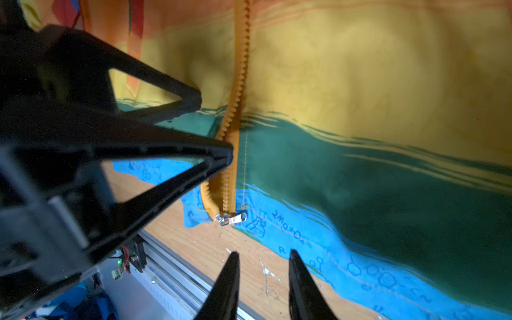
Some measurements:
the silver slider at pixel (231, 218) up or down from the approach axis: Down.
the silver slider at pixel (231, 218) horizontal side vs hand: Left.
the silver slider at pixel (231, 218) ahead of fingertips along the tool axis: 5.2 cm.
